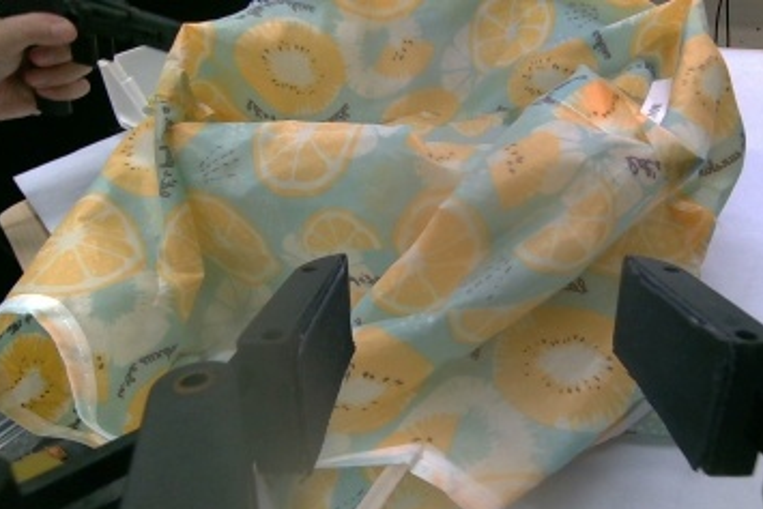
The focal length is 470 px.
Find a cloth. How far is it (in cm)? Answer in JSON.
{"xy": [488, 144], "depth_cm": 15.6}
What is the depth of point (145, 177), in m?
0.197
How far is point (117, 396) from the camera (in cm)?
16.4
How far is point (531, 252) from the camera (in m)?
0.141
